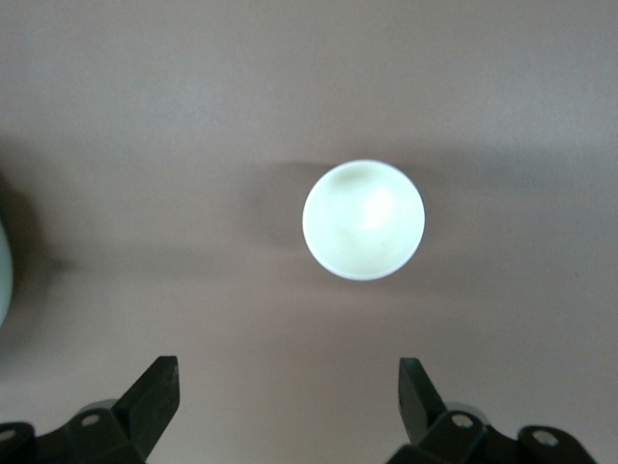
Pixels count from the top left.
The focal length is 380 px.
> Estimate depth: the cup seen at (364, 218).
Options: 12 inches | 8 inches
12 inches
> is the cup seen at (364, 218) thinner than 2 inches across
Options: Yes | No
No
